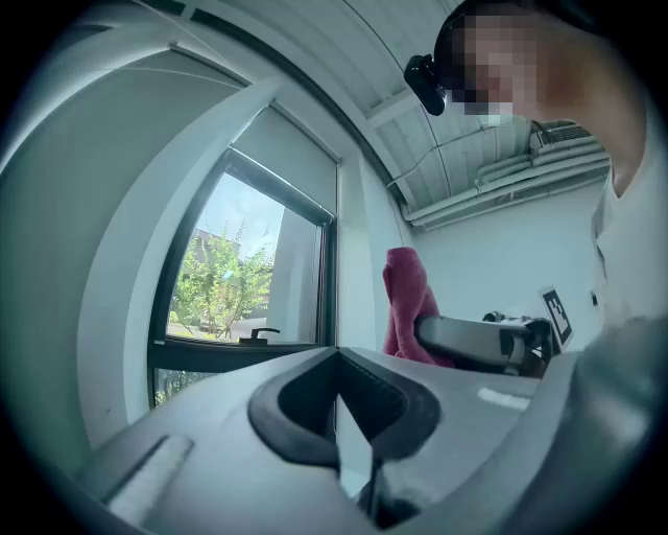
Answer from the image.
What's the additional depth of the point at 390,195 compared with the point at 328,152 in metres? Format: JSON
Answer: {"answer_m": 0.54}
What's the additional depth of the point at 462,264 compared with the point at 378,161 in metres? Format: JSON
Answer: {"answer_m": 0.24}
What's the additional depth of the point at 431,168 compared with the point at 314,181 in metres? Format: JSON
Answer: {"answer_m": 0.56}
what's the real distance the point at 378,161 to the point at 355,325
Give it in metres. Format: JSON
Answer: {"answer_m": 1.53}
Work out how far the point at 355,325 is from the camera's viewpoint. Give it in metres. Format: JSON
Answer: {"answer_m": 0.74}
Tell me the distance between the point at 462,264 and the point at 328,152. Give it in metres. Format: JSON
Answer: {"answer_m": 1.93}
